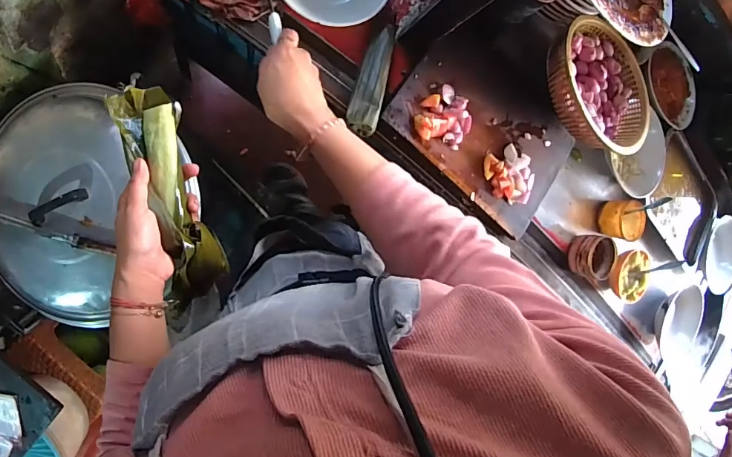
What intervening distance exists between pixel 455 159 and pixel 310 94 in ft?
0.712

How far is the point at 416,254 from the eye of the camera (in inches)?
15.62

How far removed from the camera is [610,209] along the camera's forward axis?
65.8 cm

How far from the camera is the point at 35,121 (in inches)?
20.32

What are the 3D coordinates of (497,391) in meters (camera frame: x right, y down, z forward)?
(0.068, 0.080, 0.209)

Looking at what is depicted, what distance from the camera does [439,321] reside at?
0.845ft

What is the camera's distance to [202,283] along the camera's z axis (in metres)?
0.455

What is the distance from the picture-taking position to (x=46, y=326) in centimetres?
89.2

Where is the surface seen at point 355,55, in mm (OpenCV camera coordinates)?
(-8, -221, 560)

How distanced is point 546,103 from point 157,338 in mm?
576

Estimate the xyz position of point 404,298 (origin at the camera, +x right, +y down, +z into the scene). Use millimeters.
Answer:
(25, 42, 275)

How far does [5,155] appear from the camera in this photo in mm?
501

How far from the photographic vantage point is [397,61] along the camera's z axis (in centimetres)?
58.0

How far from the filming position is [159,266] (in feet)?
1.304

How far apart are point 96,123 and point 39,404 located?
17.69 inches
